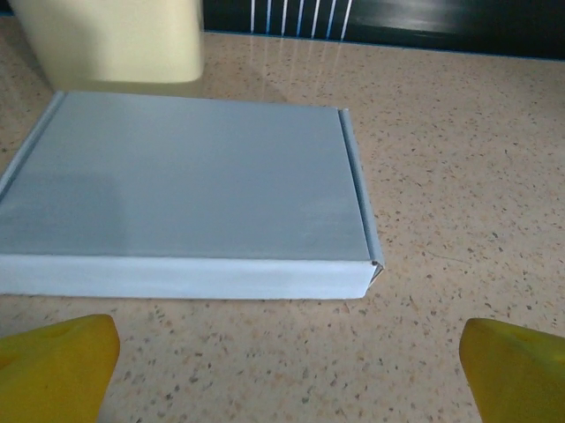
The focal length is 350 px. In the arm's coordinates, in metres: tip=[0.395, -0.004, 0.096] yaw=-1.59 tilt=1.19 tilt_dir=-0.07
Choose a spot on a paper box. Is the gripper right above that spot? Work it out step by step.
Paper box: pixel (185, 190)
Going straight down, the gripper lands at: (265, 405)
Gap right in the image ≈ -0.051 m
Gap up in the image ≈ 0.097 m
Image right, in the arm's axes = (cos(yaw), sin(yaw)) = (cos(-1.59), sin(-1.59)) = (-0.019, -1.000)
Image up, in the arm's axes = (-sin(yaw), cos(yaw)) = (1.000, -0.019)
Move = gap right · image right + gap up · image up = -0.051 · (-0.019, -1.000) + 0.097 · (1.000, -0.019) = (0.098, 0.049) m
Target = tip + move = (0.395, -0.004) + (0.098, 0.049) = (0.493, 0.045) m
Distance to move = √(0.098² + 0.049²) = 0.110 m
Lined up (within 0.02 m)? 0.110 ≥ 0.02, so no
